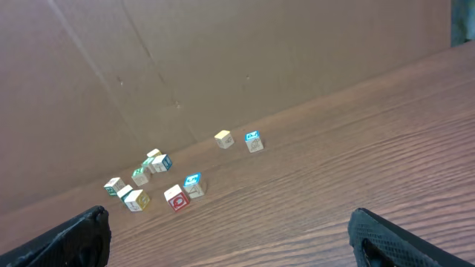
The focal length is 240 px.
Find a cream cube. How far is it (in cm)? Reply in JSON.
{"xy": [137, 199], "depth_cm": 46.4}
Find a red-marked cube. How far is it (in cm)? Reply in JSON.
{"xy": [175, 196], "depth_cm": 41.7}
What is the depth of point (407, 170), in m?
0.30
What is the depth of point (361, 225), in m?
0.09
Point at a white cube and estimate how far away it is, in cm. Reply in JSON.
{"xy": [253, 136], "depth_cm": 48.5}
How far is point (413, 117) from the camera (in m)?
0.39
